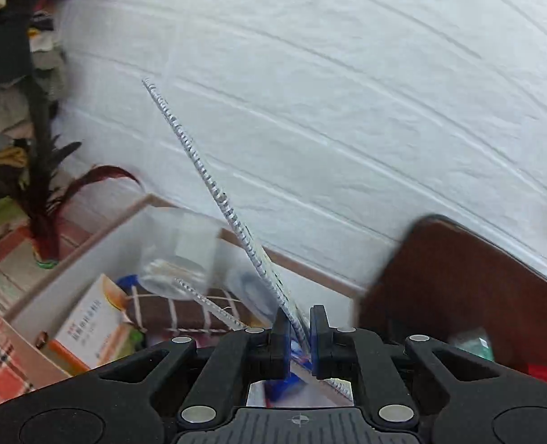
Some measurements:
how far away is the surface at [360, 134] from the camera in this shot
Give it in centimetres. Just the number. 33.0
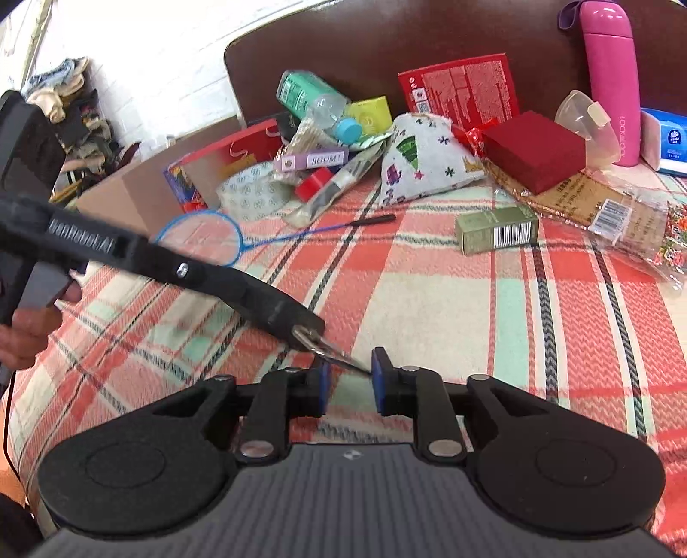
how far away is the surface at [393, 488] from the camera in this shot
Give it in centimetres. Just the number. 4.5
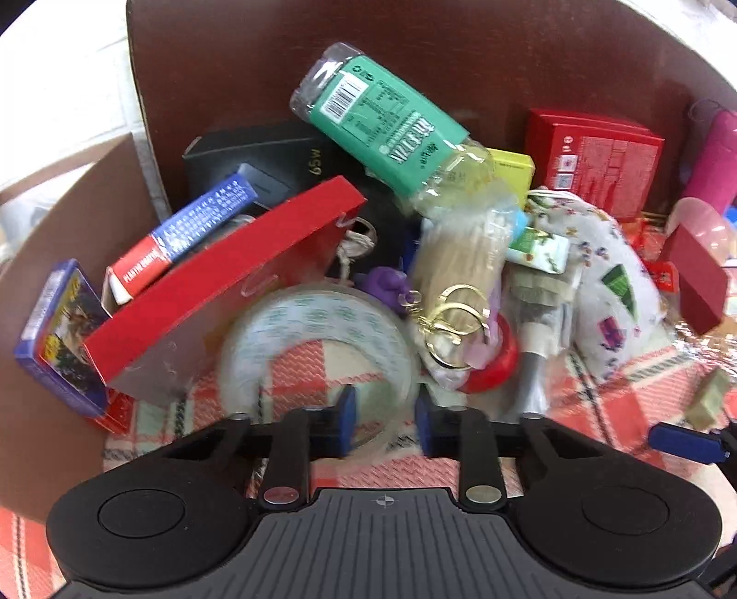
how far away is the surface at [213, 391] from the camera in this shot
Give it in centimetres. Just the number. 18.1
